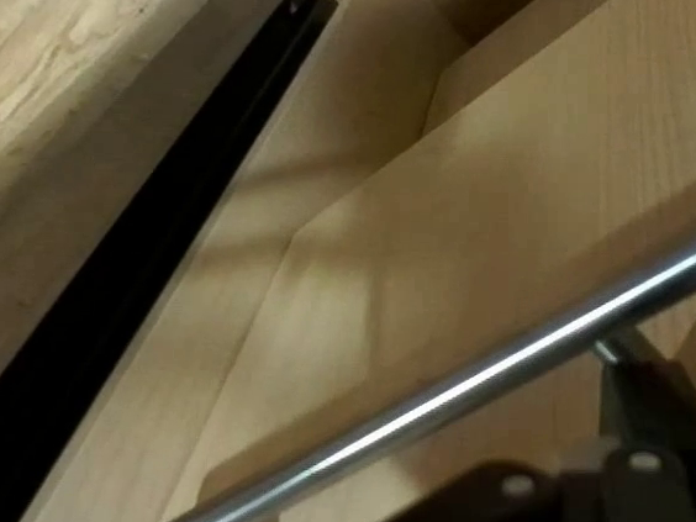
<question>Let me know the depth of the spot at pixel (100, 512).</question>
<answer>32.7 centimetres.</answer>
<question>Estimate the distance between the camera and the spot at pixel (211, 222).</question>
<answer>46.4 centimetres.</answer>
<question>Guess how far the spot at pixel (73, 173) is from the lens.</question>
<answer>48.4 centimetres.</answer>
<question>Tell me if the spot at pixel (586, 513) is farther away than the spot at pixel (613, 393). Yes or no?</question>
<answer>No.</answer>
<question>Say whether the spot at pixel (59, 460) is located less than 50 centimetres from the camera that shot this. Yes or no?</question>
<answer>Yes.</answer>
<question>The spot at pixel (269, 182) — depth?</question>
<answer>50.0 centimetres.</answer>
